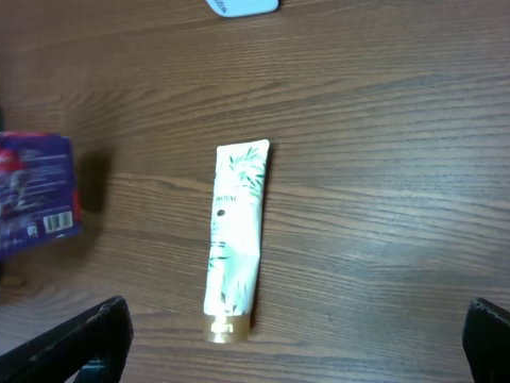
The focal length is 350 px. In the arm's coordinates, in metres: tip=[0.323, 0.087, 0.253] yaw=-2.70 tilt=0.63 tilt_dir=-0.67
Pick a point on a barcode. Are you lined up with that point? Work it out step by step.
Barcode: at (57, 225)
Going straight down, the gripper lands at: (379, 257)
Gap right in the picture ≈ -0.348 m
Gap up in the picture ≈ 0.031 m
Picture right, in the arm's axes = (cos(yaw), sin(yaw)) = (cos(-2.70), sin(-2.70)) = (-0.904, -0.427)
Picture up, in the arm's axes = (-sin(yaw), cos(yaw)) = (0.427, -0.904)
Move = gap right · picture right + gap up · picture up = -0.348 · (-0.904, -0.427) + 0.031 · (0.427, -0.904) = (0.328, 0.121) m
Goal = tip + move = (0.323, 0.087) + (0.328, 0.121) = (0.651, 0.208) m
Distance to move = √(0.328² + 0.121²) = 0.350 m
Lined up (within 0.02 m)? 0.350 ≥ 0.02, so no
